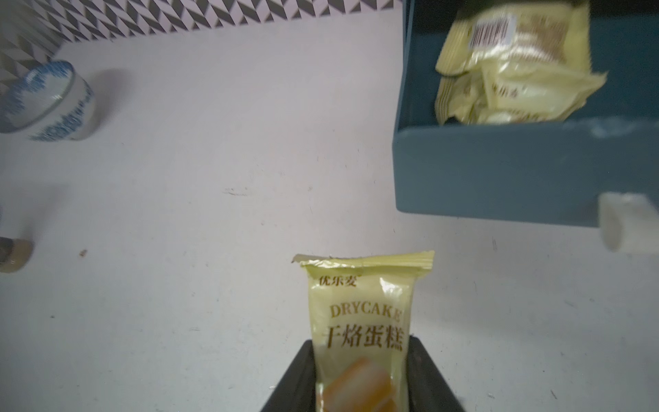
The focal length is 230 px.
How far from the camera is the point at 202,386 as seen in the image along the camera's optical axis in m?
0.204

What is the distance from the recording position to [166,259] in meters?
0.253

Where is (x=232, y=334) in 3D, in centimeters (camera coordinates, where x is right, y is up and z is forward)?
(-10.1, -10.5, 21.4)

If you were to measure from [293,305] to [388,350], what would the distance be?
0.498 ft

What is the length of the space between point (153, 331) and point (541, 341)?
345 millimetres

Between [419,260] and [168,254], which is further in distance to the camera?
[168,254]

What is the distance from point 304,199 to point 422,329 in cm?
16.0

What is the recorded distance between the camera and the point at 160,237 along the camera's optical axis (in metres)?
0.264

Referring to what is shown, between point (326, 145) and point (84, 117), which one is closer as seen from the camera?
point (326, 145)

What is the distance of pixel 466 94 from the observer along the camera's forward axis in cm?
15.0

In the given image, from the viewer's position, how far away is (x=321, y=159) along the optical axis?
26.4cm

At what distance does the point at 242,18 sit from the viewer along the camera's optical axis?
37.8 centimetres

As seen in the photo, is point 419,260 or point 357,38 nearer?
point 419,260

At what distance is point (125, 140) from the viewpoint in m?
0.329

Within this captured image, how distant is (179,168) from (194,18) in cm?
27.6

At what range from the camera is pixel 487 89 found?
0.139m

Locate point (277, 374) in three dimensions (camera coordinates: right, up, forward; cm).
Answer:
(-5.5, -12.8, 19.7)

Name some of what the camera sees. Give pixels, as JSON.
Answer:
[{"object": "open drawer", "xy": [499, 167]}]
